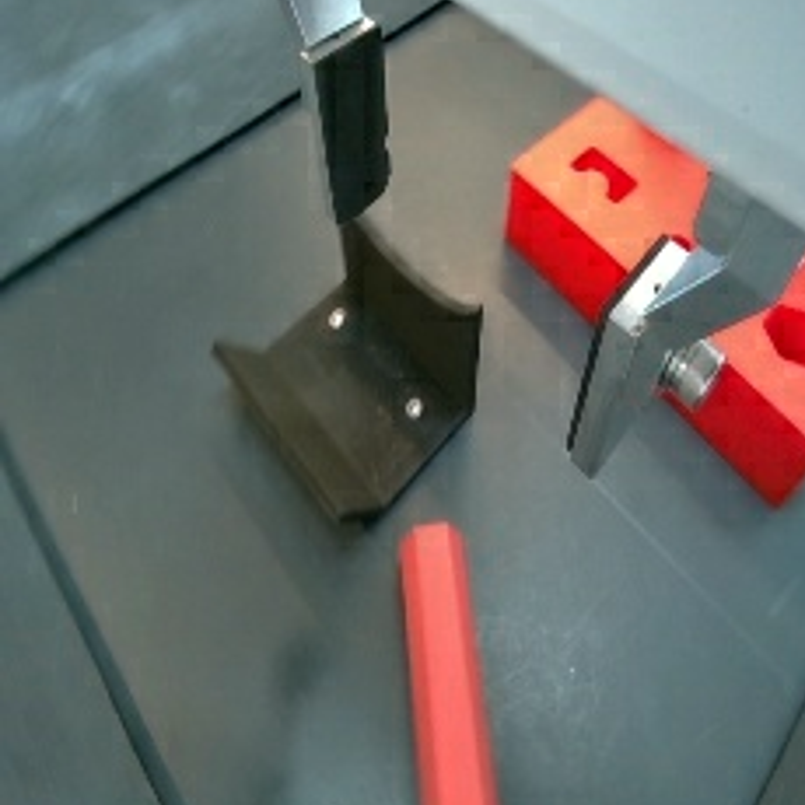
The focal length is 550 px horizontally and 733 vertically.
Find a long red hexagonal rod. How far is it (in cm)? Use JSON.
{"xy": [460, 789], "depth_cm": 23.1}
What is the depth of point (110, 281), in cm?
39.4
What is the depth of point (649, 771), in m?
0.260
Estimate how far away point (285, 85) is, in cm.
47.9
